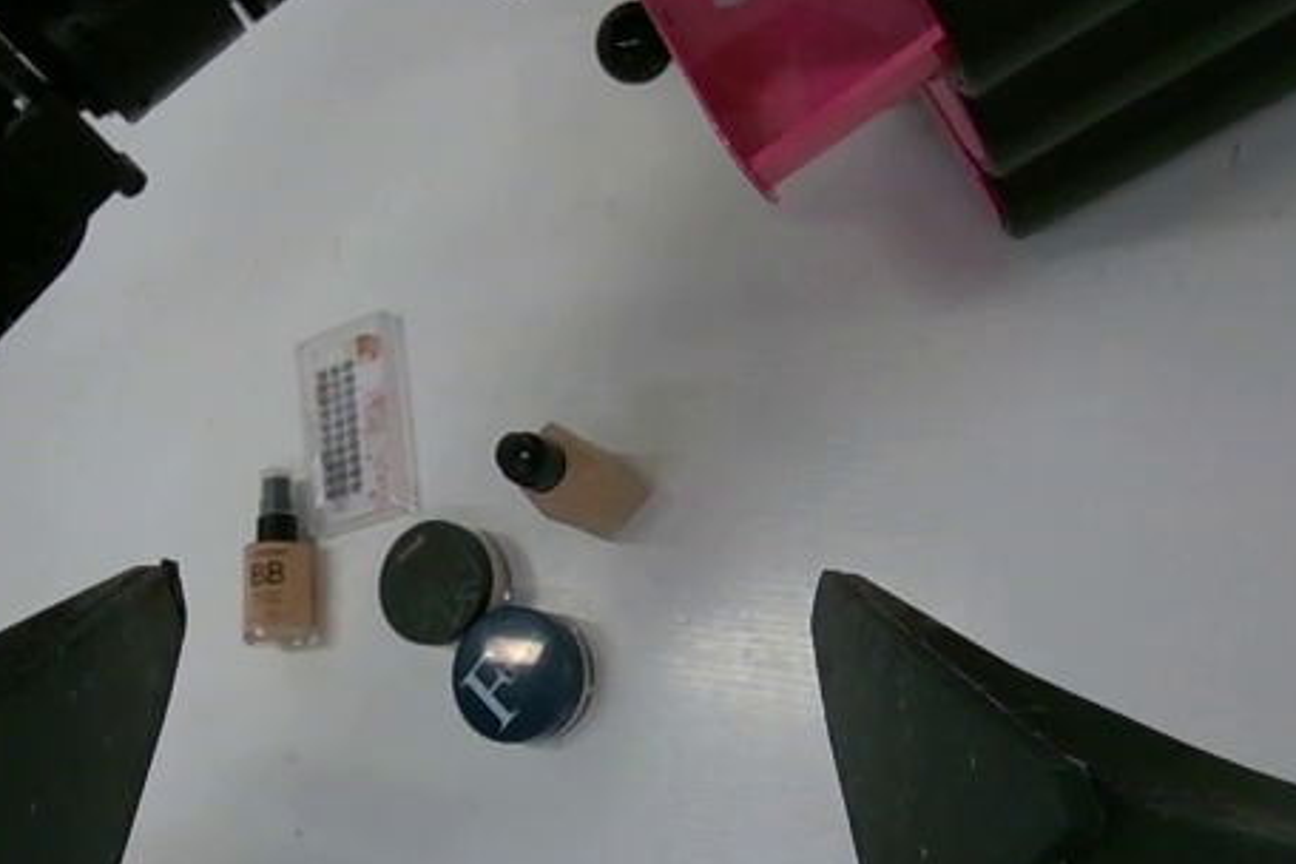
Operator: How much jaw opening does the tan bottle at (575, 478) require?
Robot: 37 mm
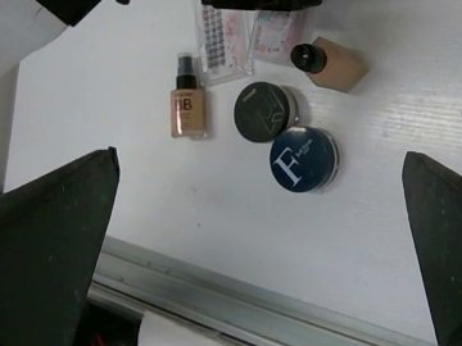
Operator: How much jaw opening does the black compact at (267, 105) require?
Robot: 67 mm
